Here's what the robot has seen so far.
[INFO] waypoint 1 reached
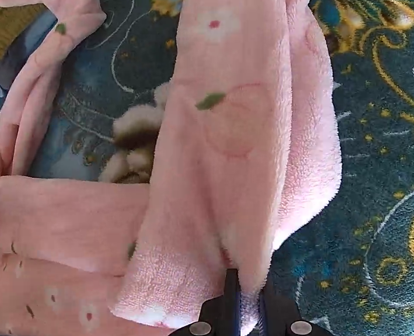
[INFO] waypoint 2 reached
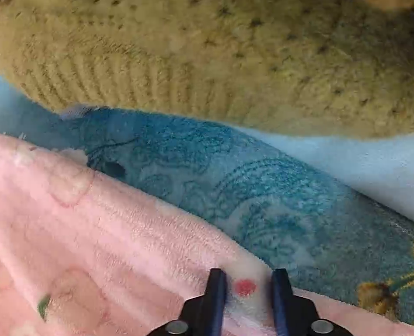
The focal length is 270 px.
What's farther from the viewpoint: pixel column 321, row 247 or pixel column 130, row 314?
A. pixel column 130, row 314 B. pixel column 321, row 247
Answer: B
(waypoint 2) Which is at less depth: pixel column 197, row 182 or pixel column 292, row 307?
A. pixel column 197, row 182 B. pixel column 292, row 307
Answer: B
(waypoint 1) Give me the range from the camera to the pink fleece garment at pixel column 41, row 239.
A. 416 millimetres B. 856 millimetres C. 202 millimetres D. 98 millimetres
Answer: C
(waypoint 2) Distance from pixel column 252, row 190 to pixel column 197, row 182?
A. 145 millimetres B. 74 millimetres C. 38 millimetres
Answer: C
